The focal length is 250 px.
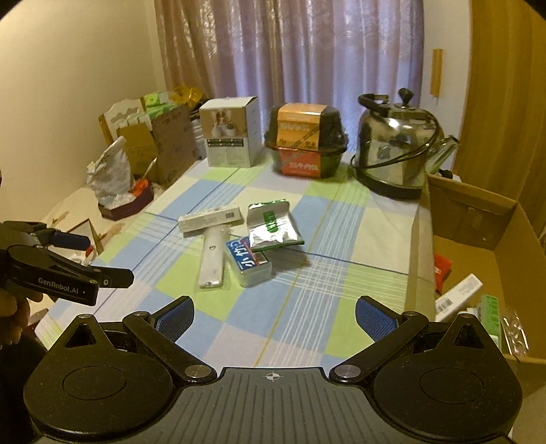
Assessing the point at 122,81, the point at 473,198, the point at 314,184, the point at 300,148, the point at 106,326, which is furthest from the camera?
the point at 122,81

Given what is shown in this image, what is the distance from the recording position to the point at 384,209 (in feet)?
1.723

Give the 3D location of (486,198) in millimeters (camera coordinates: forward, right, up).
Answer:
(342, 392, 69)

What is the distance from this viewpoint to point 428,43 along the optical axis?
31.96 inches

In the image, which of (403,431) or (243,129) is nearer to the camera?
(403,431)

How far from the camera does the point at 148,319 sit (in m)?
0.086

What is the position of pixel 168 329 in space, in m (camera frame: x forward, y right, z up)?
(0.095, -0.043, -0.039)

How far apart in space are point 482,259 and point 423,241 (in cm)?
23.2

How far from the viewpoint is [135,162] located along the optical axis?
1205 millimetres

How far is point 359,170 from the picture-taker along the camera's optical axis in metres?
0.594

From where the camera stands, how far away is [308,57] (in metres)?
1.256

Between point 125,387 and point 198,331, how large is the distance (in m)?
0.316

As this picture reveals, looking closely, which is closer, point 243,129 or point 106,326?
point 106,326

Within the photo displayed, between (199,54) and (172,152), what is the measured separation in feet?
2.864

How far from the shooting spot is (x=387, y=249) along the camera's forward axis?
43.7 centimetres

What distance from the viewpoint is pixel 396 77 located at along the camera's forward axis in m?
1.136

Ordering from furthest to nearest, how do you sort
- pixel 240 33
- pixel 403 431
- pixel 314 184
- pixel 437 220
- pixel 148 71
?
pixel 148 71 > pixel 240 33 > pixel 314 184 > pixel 437 220 > pixel 403 431

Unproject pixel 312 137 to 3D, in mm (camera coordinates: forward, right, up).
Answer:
(546, 89, 226)

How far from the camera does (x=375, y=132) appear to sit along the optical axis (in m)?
0.508

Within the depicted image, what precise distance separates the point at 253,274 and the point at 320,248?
0.135 m

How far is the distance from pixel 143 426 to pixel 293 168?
24.86 inches

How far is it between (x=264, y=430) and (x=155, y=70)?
234.5 centimetres

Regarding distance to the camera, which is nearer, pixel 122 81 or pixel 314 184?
pixel 314 184
